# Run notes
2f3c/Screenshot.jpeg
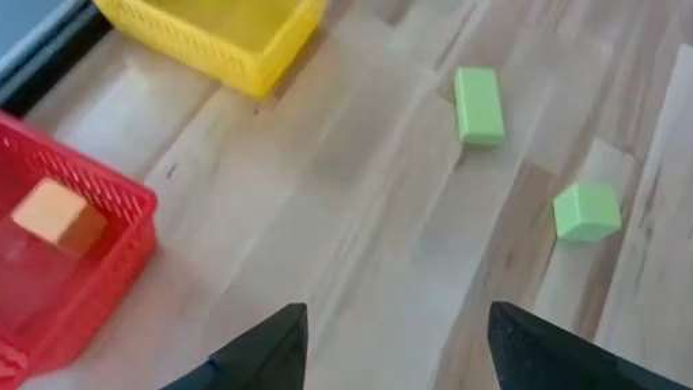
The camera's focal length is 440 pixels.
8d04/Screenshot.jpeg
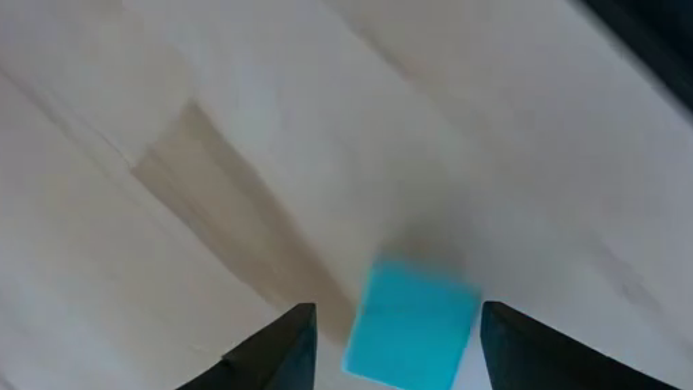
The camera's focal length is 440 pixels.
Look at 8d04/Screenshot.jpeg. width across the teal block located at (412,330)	3.1 centimeters
